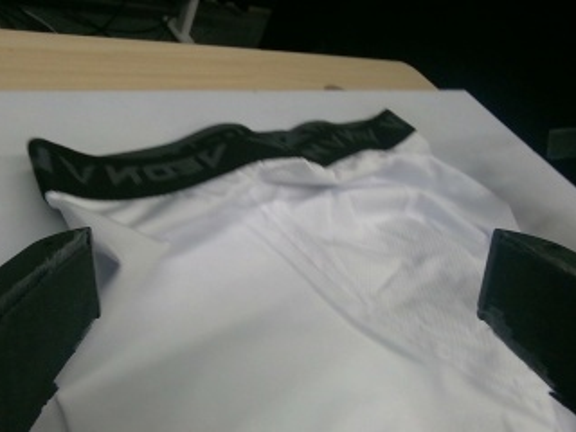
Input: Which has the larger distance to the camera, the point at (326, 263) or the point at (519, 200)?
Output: the point at (519, 200)
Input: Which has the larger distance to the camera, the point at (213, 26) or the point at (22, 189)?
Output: the point at (213, 26)
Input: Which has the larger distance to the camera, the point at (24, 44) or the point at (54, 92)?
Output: the point at (24, 44)
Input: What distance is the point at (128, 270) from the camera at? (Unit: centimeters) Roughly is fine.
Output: 17 cm
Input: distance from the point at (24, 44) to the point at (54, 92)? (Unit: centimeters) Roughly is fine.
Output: 8 cm
